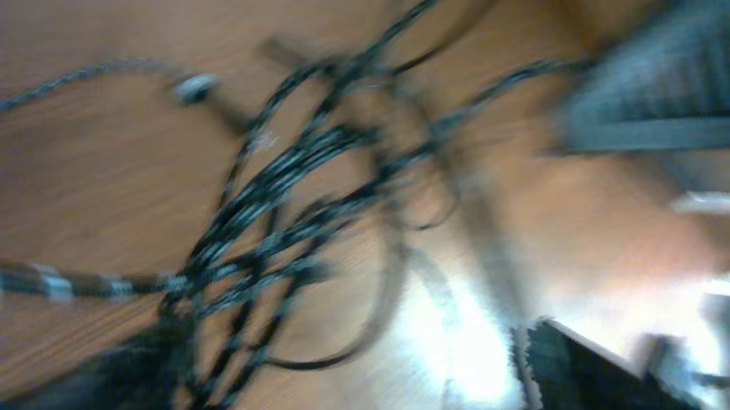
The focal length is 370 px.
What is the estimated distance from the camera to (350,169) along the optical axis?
13.23 inches

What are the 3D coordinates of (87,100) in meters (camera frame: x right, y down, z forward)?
(-0.195, -0.074, 0.257)

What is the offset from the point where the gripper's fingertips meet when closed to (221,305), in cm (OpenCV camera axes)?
(-9.7, 3.5, 15.7)

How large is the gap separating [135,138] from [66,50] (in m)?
0.078

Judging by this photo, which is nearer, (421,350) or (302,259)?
(302,259)

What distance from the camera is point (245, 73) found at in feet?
1.046

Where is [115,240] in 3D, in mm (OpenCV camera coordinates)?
(-163, 23, 239)

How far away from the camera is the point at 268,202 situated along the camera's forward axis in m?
0.293

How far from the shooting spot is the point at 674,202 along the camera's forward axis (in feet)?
1.953

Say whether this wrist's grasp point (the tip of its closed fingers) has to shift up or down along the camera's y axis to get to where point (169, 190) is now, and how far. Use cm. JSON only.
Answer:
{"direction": "up", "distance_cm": 4.4}

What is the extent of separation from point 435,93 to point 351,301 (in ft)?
0.825

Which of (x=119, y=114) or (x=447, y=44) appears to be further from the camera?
(x=447, y=44)

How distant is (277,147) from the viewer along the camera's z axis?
311 millimetres

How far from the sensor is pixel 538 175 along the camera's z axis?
1.493ft

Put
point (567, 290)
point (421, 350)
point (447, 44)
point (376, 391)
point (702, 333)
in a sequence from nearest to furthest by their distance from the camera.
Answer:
point (376, 391), point (421, 350), point (567, 290), point (447, 44), point (702, 333)

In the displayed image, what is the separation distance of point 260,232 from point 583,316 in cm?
36.7

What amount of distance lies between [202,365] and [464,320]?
0.222 metres

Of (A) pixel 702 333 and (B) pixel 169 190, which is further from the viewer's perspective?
(A) pixel 702 333

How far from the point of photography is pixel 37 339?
0.681 ft

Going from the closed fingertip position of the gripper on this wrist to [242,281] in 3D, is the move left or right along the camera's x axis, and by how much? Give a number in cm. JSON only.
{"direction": "left", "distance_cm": 8.6}

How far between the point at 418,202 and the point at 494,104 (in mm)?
193

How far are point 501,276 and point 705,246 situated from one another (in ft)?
1.535

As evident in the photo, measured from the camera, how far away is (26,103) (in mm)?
241

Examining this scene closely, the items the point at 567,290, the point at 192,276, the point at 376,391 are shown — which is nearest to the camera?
the point at 192,276

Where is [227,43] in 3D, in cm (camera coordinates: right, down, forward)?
(-12.0, -14.1, 32.0)

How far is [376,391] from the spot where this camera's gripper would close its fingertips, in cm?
21.9

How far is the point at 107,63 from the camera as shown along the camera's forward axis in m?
0.271
